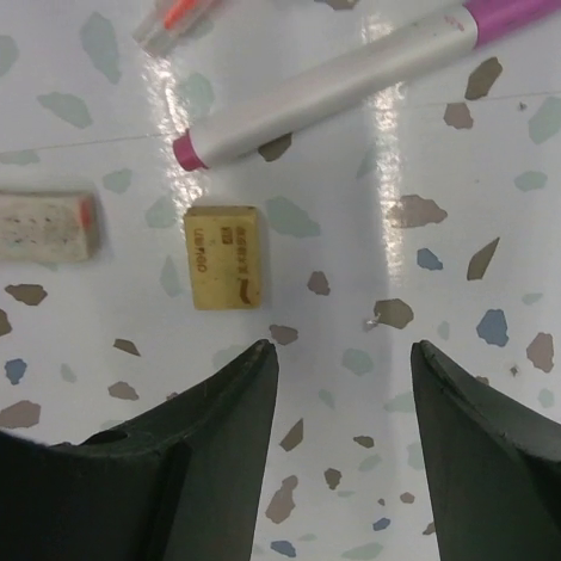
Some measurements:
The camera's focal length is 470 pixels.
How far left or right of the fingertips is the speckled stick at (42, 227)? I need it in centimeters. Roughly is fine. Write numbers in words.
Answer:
nine centimetres left
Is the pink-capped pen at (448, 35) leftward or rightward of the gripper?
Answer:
right
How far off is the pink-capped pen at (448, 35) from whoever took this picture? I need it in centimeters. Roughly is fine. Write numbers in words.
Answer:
thirteen centimetres
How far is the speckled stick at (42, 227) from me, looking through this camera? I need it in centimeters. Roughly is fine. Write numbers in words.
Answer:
fourteen centimetres
